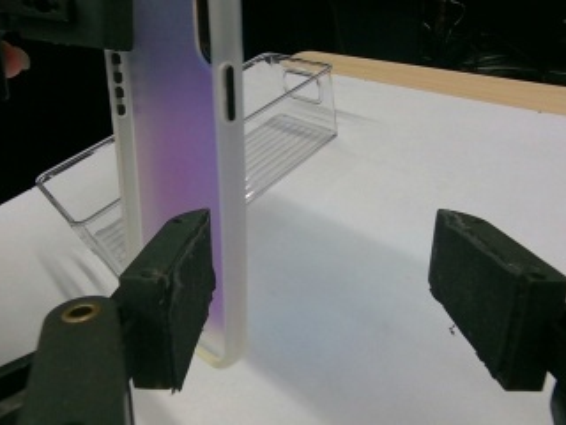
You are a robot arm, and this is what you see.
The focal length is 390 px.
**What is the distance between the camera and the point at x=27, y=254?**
0.354 meters or so.

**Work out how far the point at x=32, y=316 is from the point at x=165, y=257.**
My estimate is 0.288 meters.

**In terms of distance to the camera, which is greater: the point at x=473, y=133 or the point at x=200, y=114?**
That would be the point at x=473, y=133.

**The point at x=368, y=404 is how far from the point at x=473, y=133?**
I get 0.265 meters.

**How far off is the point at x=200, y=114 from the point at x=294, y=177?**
My estimate is 0.224 meters.

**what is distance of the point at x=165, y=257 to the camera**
Estimated at 0.074 meters.

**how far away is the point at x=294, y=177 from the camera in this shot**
Looks like 0.357 meters.

